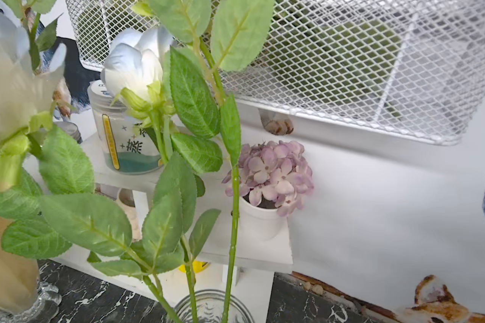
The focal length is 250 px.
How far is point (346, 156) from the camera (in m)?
0.356
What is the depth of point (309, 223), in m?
0.437
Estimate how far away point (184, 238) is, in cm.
20.2
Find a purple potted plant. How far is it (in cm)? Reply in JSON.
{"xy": [276, 172], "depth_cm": 26.7}
